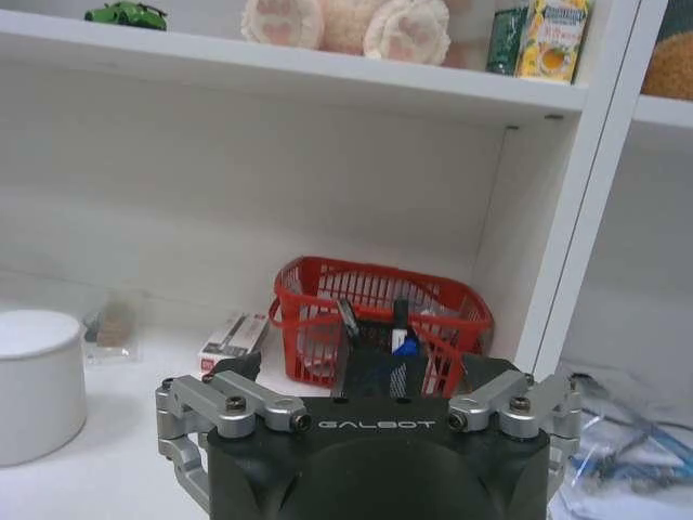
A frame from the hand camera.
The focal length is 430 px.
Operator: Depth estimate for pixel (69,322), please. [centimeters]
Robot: Around 36.3 cm.
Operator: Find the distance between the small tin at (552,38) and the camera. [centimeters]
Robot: Estimated at 34.3 cm.
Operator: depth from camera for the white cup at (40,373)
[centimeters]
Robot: Its depth is about 32.1 cm.
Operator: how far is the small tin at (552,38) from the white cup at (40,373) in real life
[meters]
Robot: It's about 0.486 m.
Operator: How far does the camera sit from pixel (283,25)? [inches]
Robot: About 14.0 in from the camera.
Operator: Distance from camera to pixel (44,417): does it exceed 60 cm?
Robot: Nope
